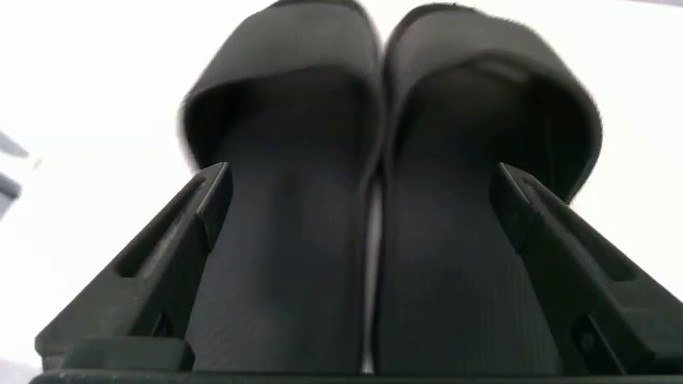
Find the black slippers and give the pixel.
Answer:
(284, 256)

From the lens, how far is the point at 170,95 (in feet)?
0.628

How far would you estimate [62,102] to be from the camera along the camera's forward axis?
0.626 ft
